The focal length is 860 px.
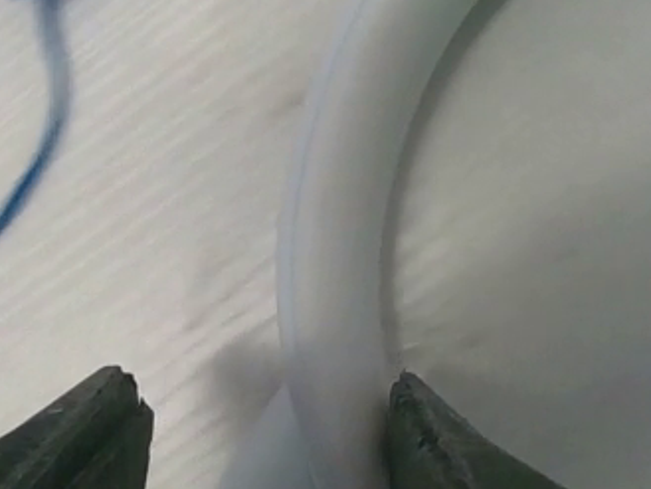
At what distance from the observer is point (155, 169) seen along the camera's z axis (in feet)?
0.589

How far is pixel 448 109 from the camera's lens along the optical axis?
6.62 inches

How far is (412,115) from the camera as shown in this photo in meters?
0.166

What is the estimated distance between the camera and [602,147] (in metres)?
0.162

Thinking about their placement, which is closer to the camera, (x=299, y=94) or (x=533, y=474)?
(x=533, y=474)

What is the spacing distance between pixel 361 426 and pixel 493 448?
0.055 metres

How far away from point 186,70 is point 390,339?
7.0cm

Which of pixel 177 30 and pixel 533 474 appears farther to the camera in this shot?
pixel 177 30

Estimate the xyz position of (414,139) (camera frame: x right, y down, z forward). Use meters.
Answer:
(0.017, -0.020, 0.169)

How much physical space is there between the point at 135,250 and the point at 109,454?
0.229 ft

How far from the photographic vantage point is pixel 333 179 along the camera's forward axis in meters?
0.160

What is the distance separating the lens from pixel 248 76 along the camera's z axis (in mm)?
177

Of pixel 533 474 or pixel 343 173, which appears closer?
pixel 533 474

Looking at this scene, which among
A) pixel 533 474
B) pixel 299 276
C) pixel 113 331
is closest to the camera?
pixel 533 474

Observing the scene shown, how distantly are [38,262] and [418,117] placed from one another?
0.087m

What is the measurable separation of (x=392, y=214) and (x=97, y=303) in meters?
0.065

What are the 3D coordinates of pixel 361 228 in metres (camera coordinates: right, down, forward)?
(0.006, -0.003, 0.162)

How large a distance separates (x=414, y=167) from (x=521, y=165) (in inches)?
0.79

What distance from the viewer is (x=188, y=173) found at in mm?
178

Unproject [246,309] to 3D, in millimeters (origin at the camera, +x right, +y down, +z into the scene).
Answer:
(-16, 13, 174)

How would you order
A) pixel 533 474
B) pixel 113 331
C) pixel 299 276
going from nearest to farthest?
1. pixel 533 474
2. pixel 299 276
3. pixel 113 331

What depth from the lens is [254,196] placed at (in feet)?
0.574

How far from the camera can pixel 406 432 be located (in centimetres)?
11.9
